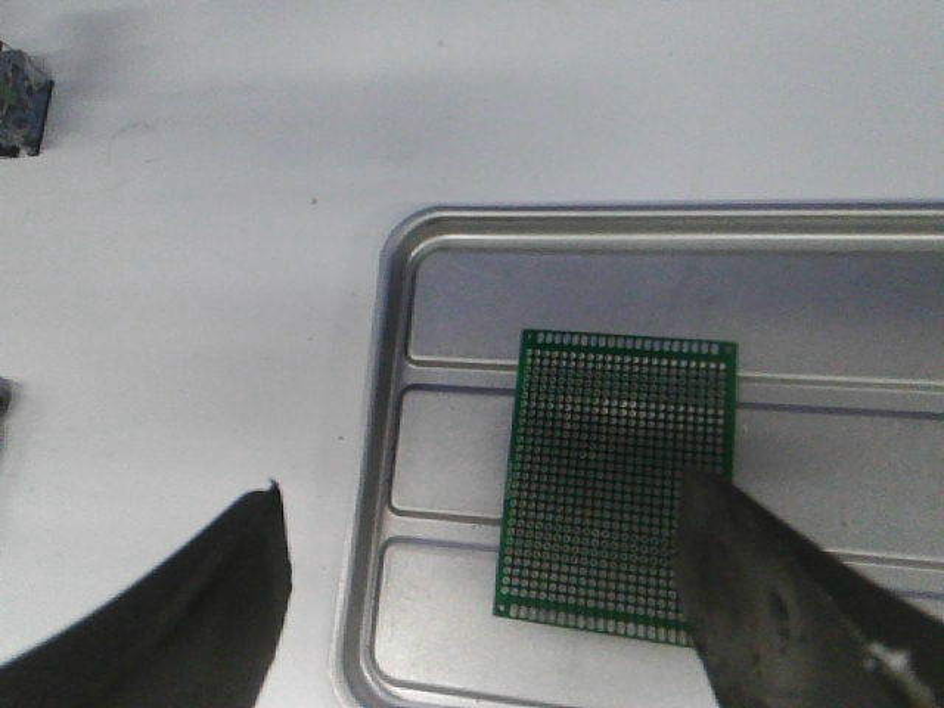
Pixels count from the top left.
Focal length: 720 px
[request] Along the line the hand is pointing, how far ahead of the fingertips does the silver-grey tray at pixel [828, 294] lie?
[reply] 98 mm
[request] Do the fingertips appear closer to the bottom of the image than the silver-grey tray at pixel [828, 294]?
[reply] yes
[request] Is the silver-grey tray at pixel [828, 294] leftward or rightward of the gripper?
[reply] right
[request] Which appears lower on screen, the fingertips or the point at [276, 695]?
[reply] the point at [276, 695]
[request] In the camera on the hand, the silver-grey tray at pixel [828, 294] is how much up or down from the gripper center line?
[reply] 11 mm up
